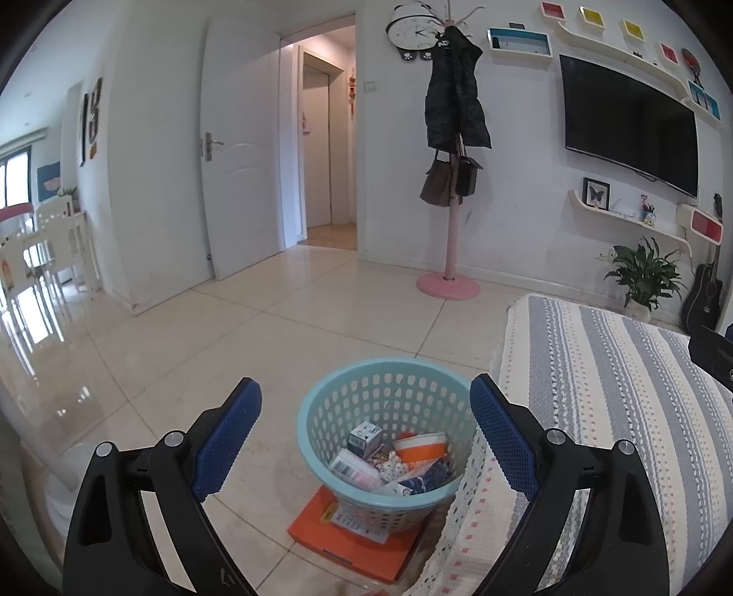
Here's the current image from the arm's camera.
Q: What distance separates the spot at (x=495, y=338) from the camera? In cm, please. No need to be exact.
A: 113 centimeters.
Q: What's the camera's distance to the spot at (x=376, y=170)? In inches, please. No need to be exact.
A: 68 inches.
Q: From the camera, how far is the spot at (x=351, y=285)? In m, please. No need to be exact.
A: 1.64 meters.
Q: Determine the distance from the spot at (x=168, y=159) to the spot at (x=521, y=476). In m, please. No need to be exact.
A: 1.95 meters.
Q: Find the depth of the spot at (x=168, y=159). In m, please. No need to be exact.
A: 1.24 meters.
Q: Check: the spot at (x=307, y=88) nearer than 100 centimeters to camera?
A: No.
